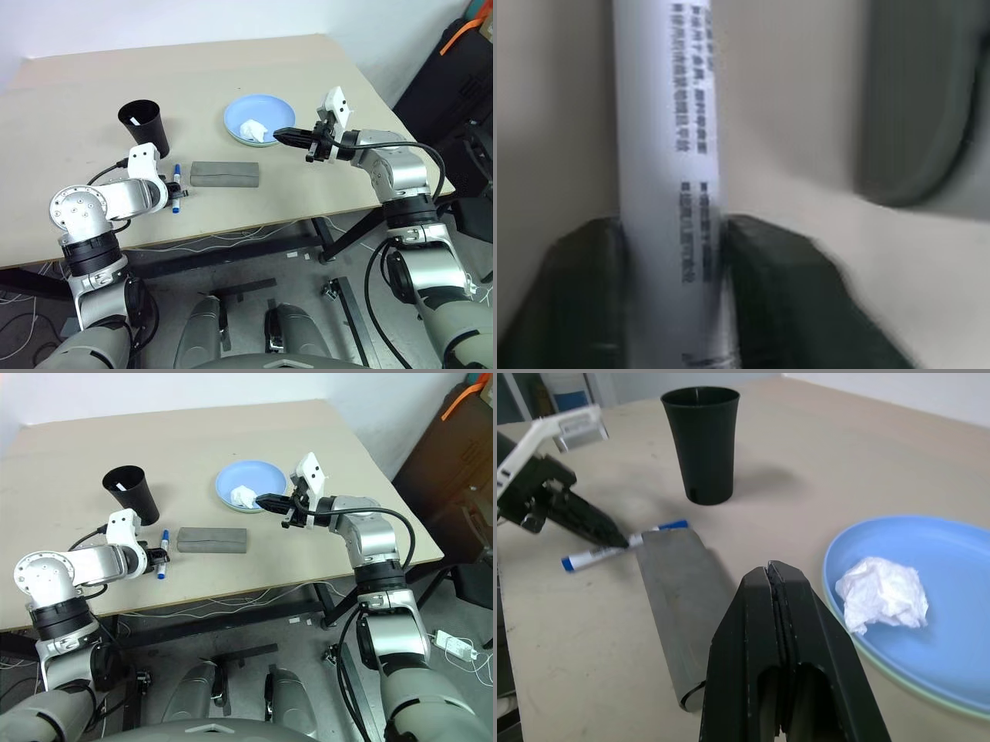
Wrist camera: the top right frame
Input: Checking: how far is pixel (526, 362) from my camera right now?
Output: 2.6 in
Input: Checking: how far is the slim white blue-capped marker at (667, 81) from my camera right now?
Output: 3.8 in
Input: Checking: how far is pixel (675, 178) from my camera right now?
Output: 3.8 in
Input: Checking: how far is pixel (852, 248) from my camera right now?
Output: 4.8 in
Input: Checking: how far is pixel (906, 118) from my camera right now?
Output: 4.6 in
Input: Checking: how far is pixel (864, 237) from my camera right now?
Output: 4.9 in
